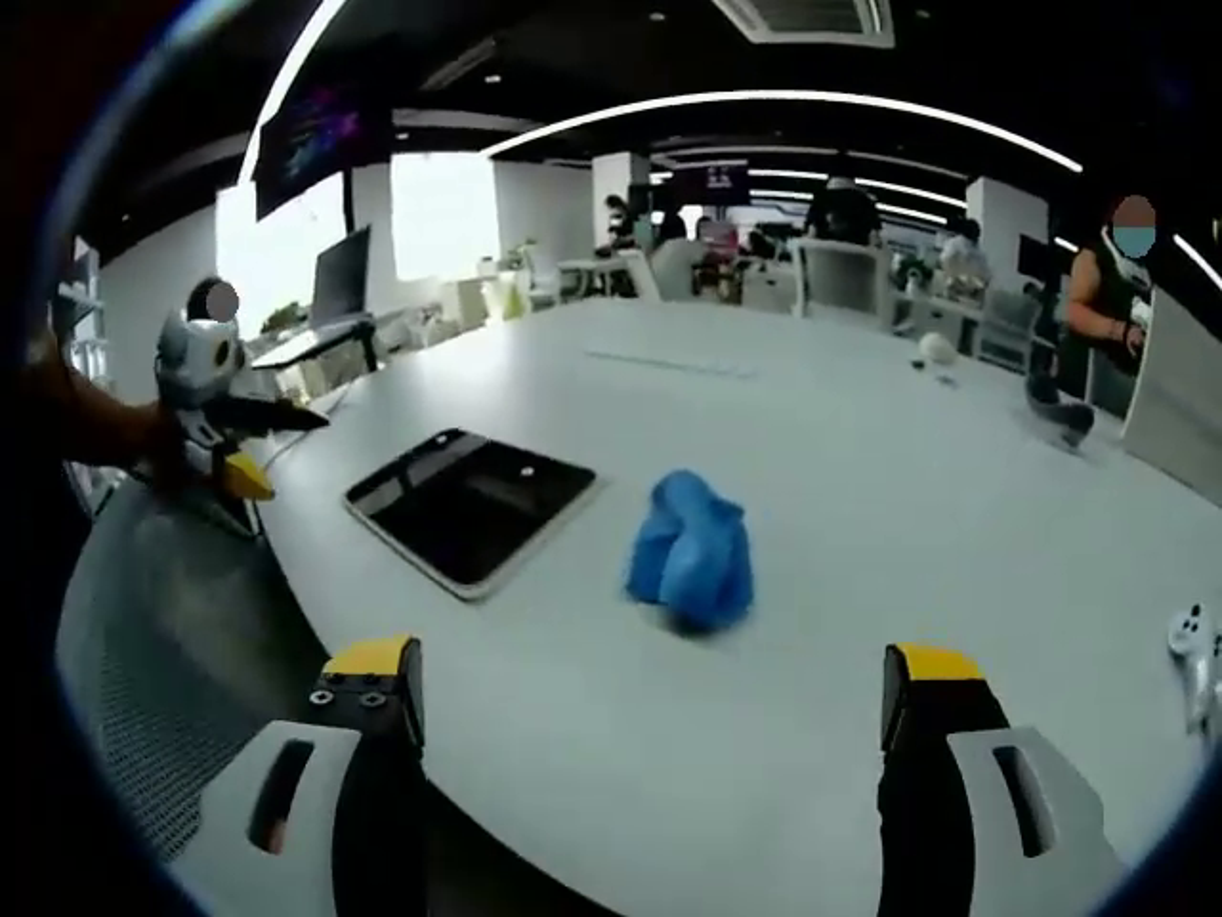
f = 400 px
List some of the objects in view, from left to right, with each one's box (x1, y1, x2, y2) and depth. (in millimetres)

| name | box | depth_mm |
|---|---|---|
| computer monitor | [309, 227, 370, 329] | 756 |
| black tablet | [346, 430, 596, 600] | 316 |
| office chair | [523, 245, 561, 311] | 3594 |
| blue cloth | [626, 470, 754, 629] | 225 |
| office chair | [649, 239, 706, 302] | 1950 |
| wall-mounted television | [668, 164, 750, 206] | 2375 |
| office chair | [790, 239, 895, 329] | 1416 |
| small white object | [918, 332, 959, 365] | 675 |

